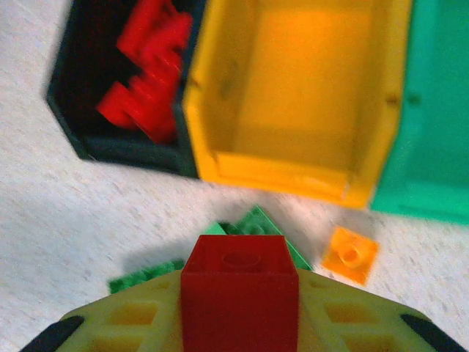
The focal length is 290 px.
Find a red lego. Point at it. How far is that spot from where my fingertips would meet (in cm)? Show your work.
Where the fingertips would meet: at (239, 285), depth ≈ 9.3 cm
Red lego: at (239, 282), depth ≈ 7.4 cm
Ahead = object depth − fingertip depth = 7.4 − 9.3 = -1.9 cm
Right of the fingertips ≈ 0.0 cm
Down from the fingertips ≈ -0.8 cm
Distance = √(ahead² + right² + down²) = √((-1.9)² + 0.0² + (-0.8)²) = 2.1 cm
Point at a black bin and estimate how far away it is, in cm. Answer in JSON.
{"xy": [132, 158], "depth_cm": 23.6}
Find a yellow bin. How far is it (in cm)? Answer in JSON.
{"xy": [278, 180], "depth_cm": 20.1}
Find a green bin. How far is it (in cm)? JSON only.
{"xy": [432, 176], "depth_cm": 20.7}
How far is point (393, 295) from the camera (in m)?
0.206
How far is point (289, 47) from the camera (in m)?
0.249
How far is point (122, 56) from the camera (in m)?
0.273
